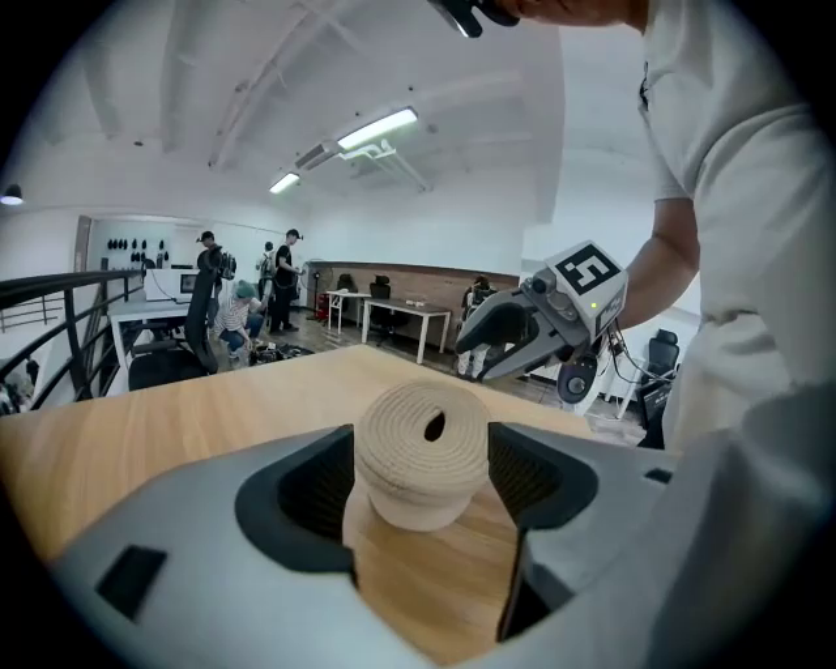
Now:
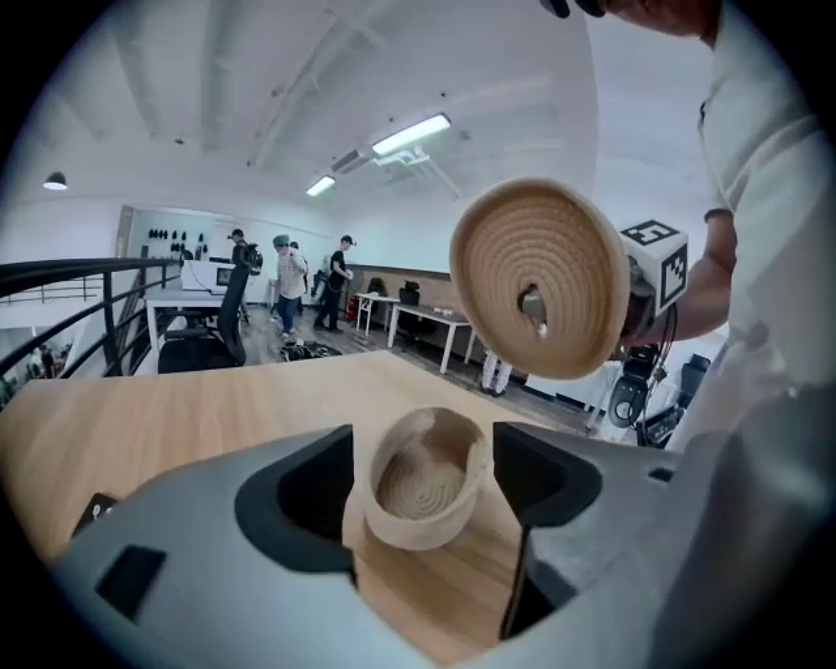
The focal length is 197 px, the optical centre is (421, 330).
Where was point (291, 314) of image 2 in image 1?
[260, 317]
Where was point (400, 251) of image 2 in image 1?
[368, 246]
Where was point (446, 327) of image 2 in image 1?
[419, 318]
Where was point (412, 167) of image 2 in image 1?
[378, 161]
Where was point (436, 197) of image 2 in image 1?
[403, 190]
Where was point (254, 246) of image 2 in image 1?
[218, 249]
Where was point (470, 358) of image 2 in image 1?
[445, 347]
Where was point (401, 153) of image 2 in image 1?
[367, 147]
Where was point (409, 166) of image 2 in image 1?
[375, 160]
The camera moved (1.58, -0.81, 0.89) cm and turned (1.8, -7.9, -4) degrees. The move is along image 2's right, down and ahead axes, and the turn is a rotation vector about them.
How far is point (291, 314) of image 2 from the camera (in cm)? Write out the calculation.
Match in image 1: (260, 317)
Lens distortion: too large to triangulate
Depth ≈ 267.9 cm
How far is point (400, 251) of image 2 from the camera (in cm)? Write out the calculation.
Match in image 1: (368, 246)
Lens distortion: small
With the camera's turn undone = (368, 246) rotated by (-1.8, 7.9, 4) degrees = (402, 253)
Shift in x = 402 - 400 = 2 px, too small to triangulate
Depth ≈ 393.3 cm
